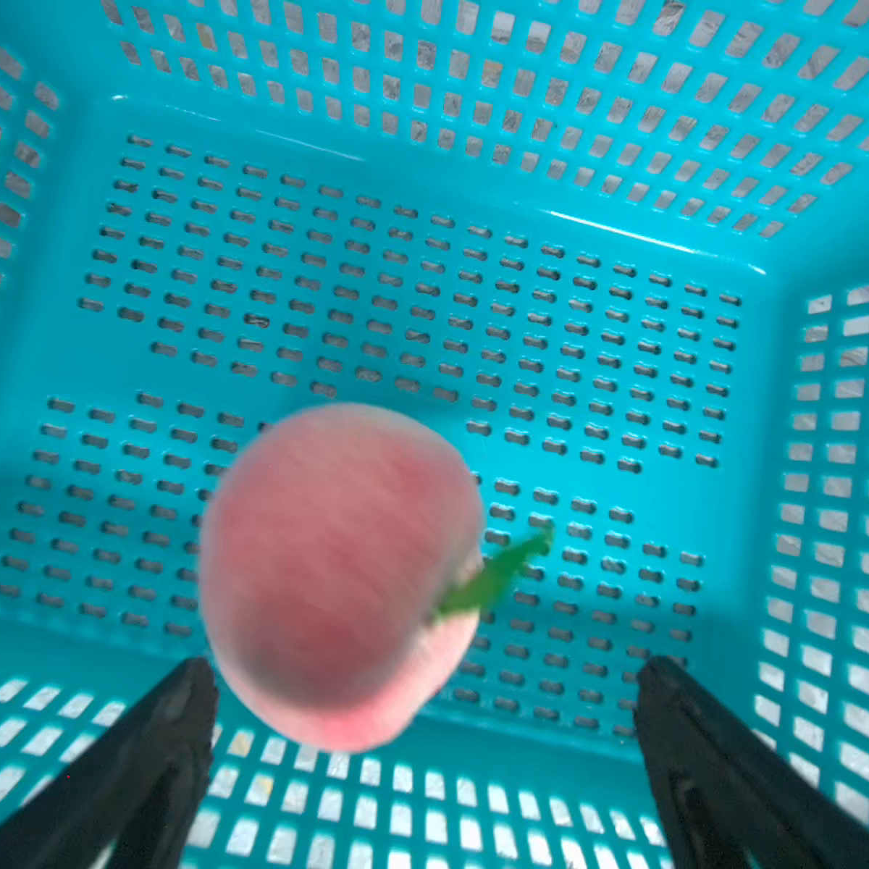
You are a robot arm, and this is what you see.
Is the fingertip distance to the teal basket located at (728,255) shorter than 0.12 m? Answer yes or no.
no
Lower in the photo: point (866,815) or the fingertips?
point (866,815)
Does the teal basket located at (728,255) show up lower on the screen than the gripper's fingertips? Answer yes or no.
no
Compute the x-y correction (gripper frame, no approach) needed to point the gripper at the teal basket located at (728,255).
0.119 m to the right, then 0.053 m up
